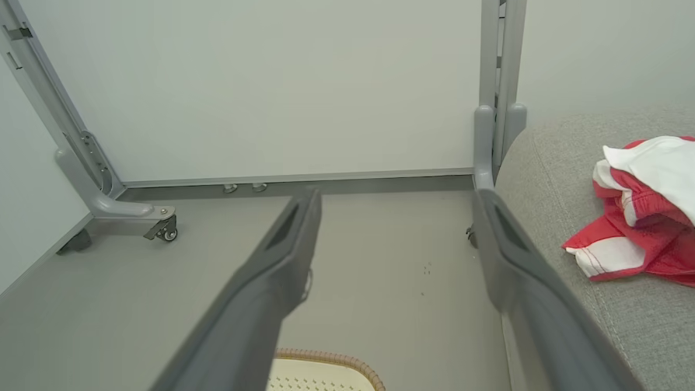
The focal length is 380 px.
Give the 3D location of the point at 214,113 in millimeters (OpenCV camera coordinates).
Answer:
(-307, -192, 901)

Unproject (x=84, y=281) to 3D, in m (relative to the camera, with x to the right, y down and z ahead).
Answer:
(-0.591, 0.193, 0.917)

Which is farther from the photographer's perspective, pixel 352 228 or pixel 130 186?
pixel 130 186

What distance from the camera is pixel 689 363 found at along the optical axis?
0.23 metres

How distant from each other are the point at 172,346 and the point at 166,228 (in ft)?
1.02

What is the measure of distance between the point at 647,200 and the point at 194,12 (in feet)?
2.69

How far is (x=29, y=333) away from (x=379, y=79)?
88.1cm

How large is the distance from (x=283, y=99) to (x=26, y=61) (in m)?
0.55

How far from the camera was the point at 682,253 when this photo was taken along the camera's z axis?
0.869 ft

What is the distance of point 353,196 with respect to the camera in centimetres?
99.1

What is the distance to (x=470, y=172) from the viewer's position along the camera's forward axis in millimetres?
887

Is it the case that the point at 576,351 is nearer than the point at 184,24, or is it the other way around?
the point at 576,351

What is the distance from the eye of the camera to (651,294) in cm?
26.5

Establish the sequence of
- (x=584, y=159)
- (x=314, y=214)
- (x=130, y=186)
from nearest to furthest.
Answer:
(x=314, y=214) < (x=584, y=159) < (x=130, y=186)

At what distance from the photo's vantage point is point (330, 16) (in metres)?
0.73

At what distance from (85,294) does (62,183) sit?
25.1 cm

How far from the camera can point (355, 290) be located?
29.68 inches

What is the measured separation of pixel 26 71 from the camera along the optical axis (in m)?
0.81

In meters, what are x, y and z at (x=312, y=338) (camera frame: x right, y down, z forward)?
(-0.060, 0.248, 0.691)

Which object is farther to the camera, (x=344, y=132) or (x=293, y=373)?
(x=344, y=132)

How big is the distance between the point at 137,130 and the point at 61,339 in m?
0.47

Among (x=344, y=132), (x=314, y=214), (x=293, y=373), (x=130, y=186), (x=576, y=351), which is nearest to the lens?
(x=576, y=351)

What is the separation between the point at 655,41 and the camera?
2.110 feet
